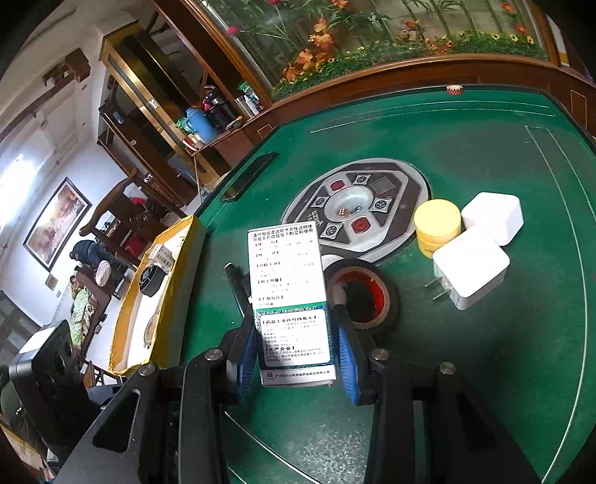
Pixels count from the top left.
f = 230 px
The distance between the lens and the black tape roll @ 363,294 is 165 mm.
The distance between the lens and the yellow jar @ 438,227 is 146 mm.
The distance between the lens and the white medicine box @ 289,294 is 98 mm.
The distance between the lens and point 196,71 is 1572 mm.
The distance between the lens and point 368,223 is 226 mm.
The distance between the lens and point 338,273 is 157 mm.
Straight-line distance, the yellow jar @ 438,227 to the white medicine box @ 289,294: 124 mm.
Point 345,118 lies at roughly 455 mm from the camera.
